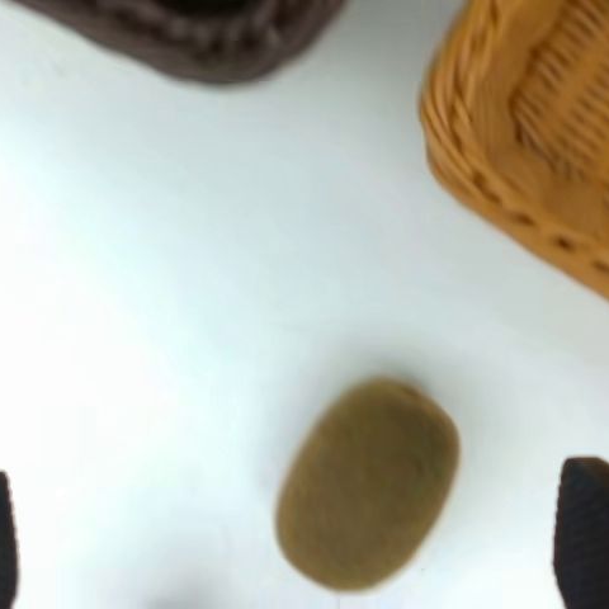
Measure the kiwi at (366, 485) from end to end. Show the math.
Physical span ≈ 8.1 cm
Edges: (309, 578), (424, 394)
Span in pixels = √((424 - 309)² + (578 - 394)²) = 217 px
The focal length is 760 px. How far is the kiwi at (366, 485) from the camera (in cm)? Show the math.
Distance = focal length · physical span / span in pixels = 760 · 8.1 / 217 = 28.4 cm
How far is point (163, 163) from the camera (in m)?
0.30
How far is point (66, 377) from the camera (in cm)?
31.1
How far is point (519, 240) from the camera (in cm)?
25.2
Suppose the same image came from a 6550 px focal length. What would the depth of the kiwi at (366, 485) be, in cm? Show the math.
Distance = focal length · physical span / span in pixels = 6550 · 8.1 / 217 = 244.5 cm
